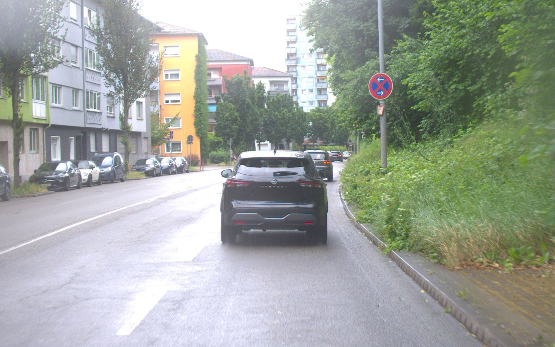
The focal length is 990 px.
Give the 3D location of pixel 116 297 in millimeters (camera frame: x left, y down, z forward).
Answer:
(1737, 1382, 10841)

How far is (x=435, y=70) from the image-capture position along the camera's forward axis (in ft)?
91.7

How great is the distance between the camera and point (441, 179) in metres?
18.1

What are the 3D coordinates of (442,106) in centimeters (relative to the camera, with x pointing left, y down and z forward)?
(-446, -169, 2649)

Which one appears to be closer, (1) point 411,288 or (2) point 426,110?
(1) point 411,288

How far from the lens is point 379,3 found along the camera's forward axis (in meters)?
37.0

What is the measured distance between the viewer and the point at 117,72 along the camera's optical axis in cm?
6506

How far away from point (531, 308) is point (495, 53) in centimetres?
1833

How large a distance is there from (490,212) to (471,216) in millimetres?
1359

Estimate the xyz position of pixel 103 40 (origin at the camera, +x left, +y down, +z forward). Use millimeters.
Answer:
(12438, -9305, 71609)

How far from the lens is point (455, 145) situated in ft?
84.5

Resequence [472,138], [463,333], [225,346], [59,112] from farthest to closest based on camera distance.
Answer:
[59,112], [472,138], [463,333], [225,346]

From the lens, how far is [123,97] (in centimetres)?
7755

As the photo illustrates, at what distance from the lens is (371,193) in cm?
2252

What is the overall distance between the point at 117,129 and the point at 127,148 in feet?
10.1

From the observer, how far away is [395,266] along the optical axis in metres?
14.9

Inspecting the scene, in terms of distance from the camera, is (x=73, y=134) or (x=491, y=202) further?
(x=73, y=134)

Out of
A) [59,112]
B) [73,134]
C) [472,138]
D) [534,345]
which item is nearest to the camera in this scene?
[534,345]

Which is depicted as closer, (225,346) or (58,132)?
(225,346)

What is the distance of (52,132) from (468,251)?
50.5m

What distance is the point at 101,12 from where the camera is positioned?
71.8 meters

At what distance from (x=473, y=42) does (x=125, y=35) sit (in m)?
40.5

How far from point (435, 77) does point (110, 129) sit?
50279 millimetres
